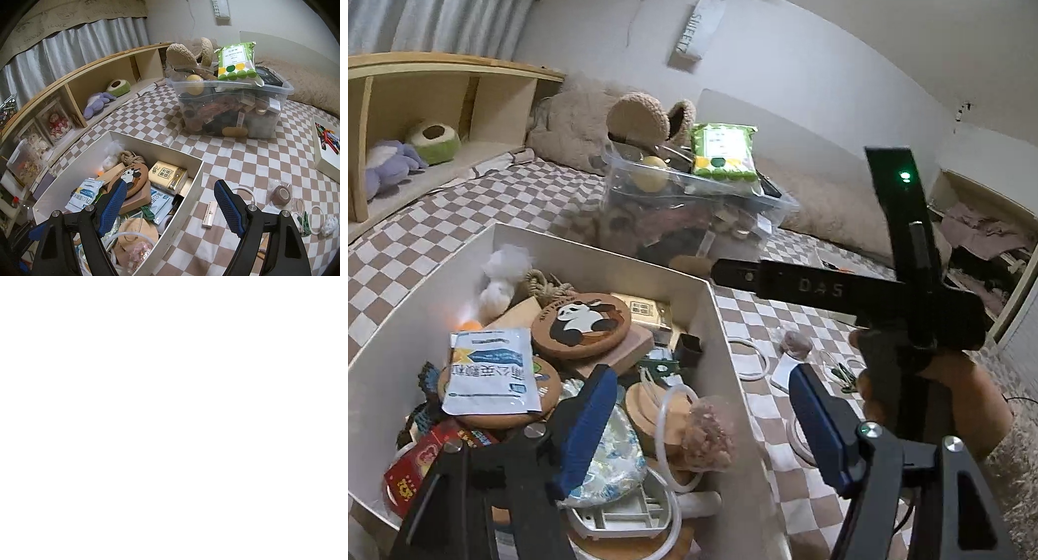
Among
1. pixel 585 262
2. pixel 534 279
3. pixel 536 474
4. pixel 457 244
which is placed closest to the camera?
pixel 536 474

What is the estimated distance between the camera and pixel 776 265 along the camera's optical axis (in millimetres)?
144

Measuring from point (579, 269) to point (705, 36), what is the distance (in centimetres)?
110.4

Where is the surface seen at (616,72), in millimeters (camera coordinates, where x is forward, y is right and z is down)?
(1034, -320, -866)

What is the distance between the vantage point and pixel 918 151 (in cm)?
123.1

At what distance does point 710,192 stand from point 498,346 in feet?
1.333

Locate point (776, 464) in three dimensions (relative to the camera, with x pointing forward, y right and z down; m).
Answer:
(0.274, 0.087, 0.196)

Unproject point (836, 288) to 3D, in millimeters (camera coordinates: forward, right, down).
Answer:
(131, 66, 4)

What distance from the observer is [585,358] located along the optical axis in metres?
0.236

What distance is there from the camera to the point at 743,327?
1.611ft

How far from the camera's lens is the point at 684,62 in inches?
40.81

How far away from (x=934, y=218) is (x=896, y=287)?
183.3 cm

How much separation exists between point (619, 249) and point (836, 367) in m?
0.432

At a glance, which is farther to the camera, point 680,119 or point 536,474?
point 680,119

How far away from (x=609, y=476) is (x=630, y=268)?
231 mm

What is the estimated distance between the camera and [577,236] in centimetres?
56.6

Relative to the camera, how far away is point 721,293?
567mm

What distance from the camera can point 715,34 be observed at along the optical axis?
966 mm

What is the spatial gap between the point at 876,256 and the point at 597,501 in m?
1.297

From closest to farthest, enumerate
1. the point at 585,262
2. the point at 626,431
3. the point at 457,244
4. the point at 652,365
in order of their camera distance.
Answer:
the point at 626,431 → the point at 652,365 → the point at 585,262 → the point at 457,244

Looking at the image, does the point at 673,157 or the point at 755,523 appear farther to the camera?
the point at 673,157

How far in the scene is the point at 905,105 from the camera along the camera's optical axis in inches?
43.40

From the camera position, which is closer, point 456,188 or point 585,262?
point 585,262
